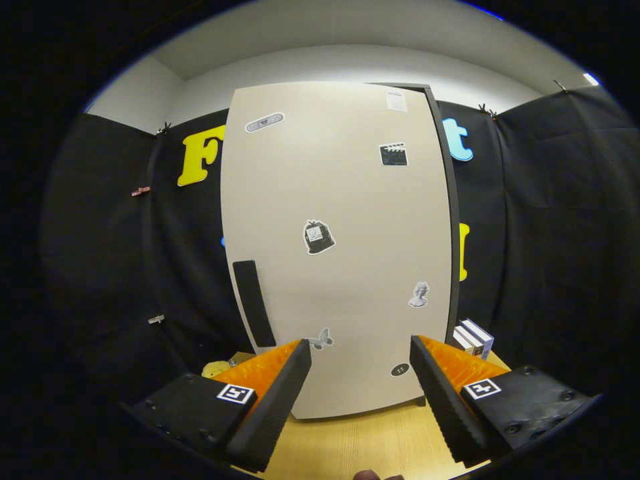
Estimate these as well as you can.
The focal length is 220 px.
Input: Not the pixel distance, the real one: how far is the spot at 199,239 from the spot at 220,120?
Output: The straight-line distance between the spot at 199,239 and the spot at 220,120 is 65.0 centimeters.
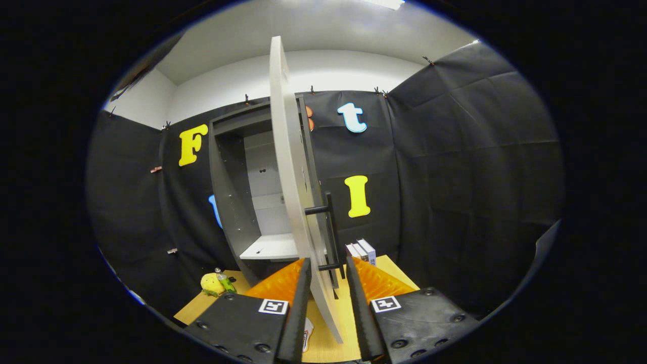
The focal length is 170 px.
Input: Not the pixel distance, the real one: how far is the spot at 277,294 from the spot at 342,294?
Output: The straight-line distance between the spot at 277,294 and the spot at 342,294 is 68.6 centimeters.
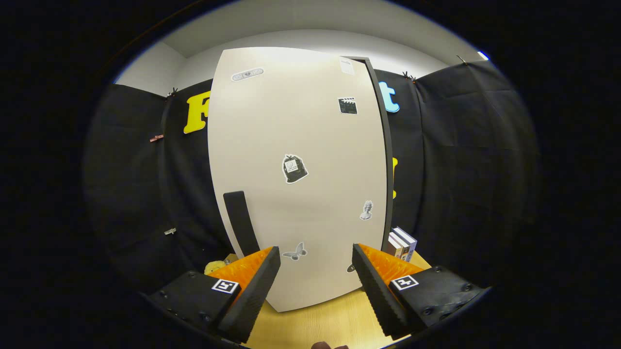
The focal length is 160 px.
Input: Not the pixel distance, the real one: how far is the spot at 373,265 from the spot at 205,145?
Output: The straight-line distance between the spot at 373,265 and the spot at 205,145 is 97.1 centimeters.
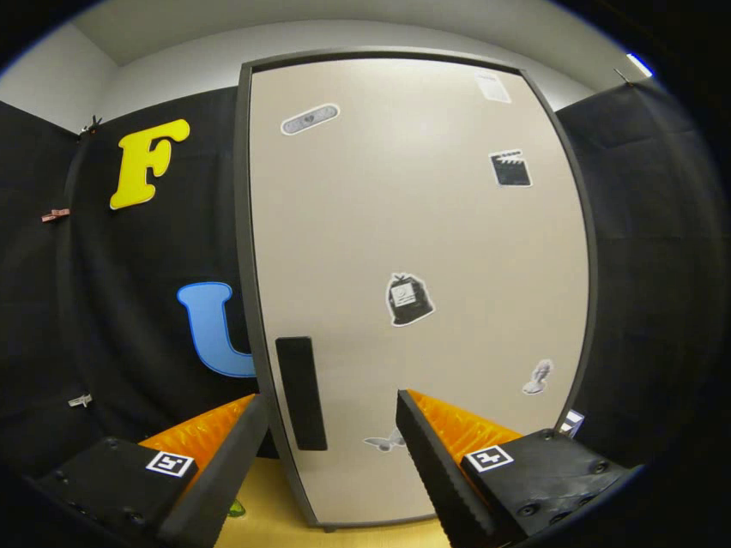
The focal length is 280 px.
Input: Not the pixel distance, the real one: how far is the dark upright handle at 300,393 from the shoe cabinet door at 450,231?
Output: The straight-line distance between the dark upright handle at 300,393 and the shoe cabinet door at 450,231 is 22.3 centimeters.
